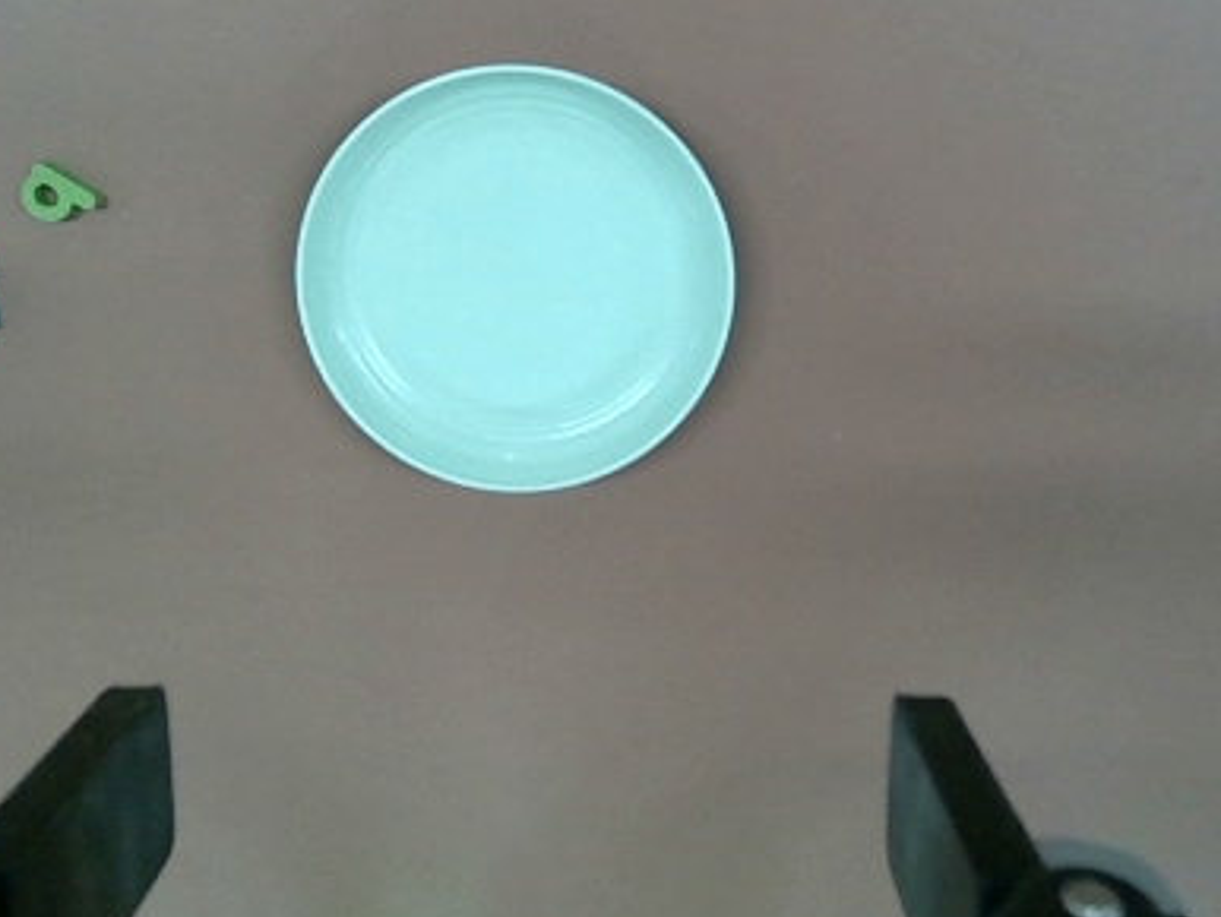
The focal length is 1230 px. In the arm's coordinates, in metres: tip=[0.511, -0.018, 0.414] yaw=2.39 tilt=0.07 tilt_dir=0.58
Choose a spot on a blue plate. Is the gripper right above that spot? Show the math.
Blue plate: pixel (510, 248)
Where the gripper would land: (604, 238)
Gap right in the picture ≈ -0.044 m
Gap up in the picture ≈ -0.004 m
Picture right, in the arm's axes = (cos(yaw), sin(yaw)) = (cos(2.39), sin(2.39)) = (-0.731, 0.683)
Picture up, in the arm's axes = (-sin(yaw), cos(yaw)) = (-0.683, -0.731)
Move = gap right × picture right + gap up × picture up = -0.044 × (-0.731, 0.683) + (-0.004) × (-0.683, -0.731) = (0.035, -0.027) m
Goal = tip + move = (0.511, -0.018) + (0.035, -0.027) = (0.546, -0.045) m
Length of the move = √(0.035² + (-0.027)²) = 0.044 m
Lined up (within 0.02 m)? 0.044 ≥ 0.02, so no
